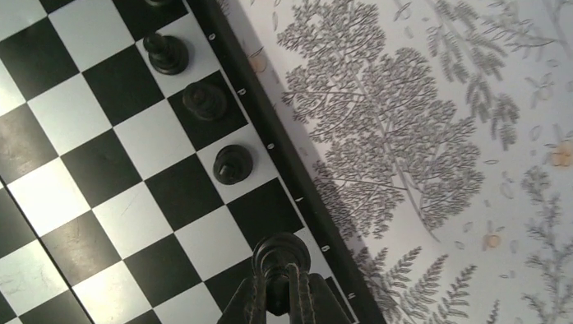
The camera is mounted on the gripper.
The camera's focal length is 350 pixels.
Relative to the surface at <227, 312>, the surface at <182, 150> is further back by 11 centimetres.
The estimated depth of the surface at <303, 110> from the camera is 20 centimetres.
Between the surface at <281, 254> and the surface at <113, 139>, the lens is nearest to the surface at <281, 254>.
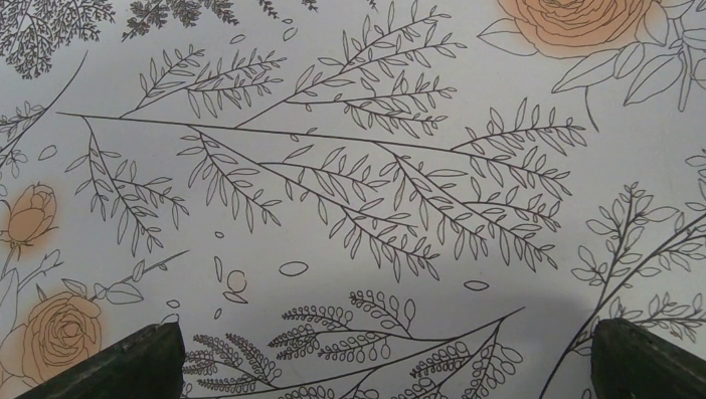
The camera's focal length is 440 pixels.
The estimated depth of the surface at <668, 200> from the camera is 10 centimetres.
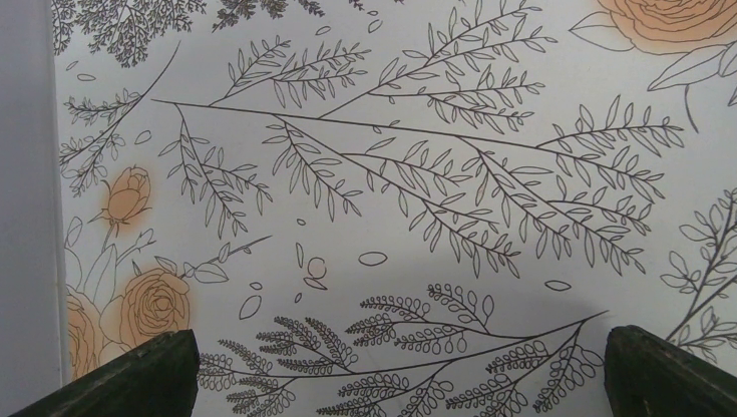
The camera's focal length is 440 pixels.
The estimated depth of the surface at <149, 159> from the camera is 15 centimetres.
